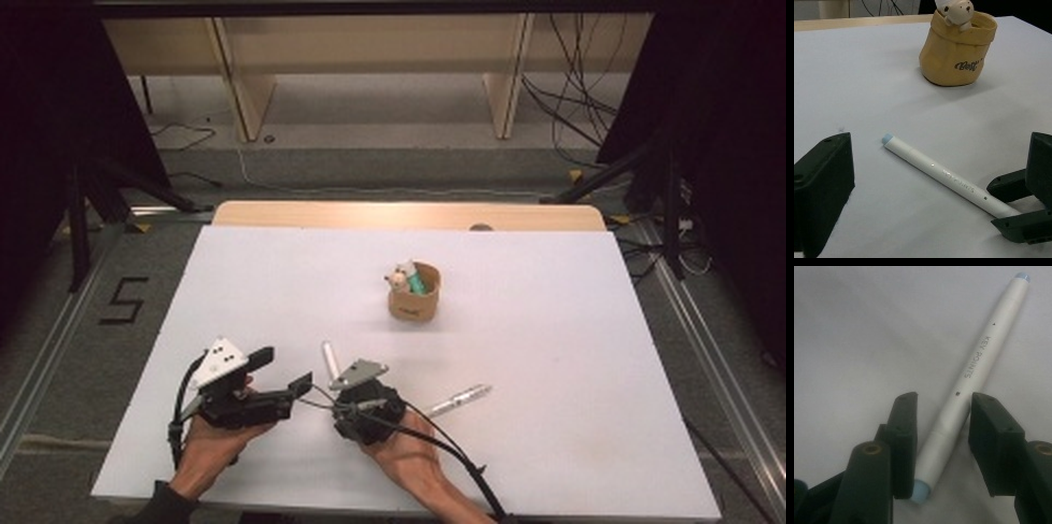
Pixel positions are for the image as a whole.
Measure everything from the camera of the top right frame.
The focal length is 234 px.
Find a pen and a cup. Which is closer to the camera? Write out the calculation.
Pen: pixel (936, 170), depth ≈ 18.8 cm
Cup: pixel (956, 51), depth ≈ 26.7 cm
Compare the depths: 18.8 < 26.7
Closer: pen
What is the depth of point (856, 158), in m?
0.195
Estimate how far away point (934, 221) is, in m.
0.165
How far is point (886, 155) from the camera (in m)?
0.203
